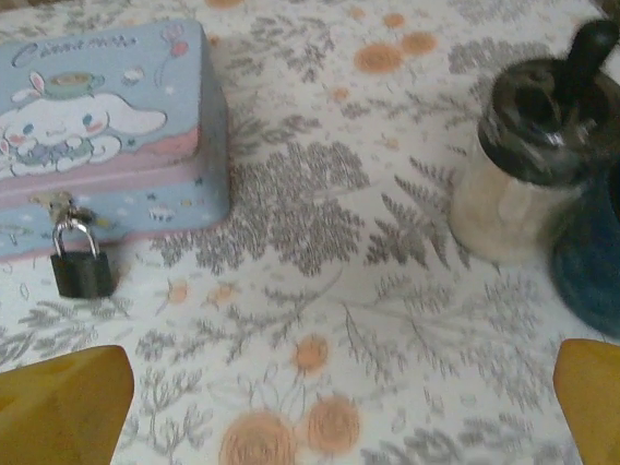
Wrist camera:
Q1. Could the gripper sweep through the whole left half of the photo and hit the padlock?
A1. yes

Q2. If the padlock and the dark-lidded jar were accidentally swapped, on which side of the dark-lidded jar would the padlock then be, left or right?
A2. right

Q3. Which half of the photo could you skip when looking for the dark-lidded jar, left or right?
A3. left

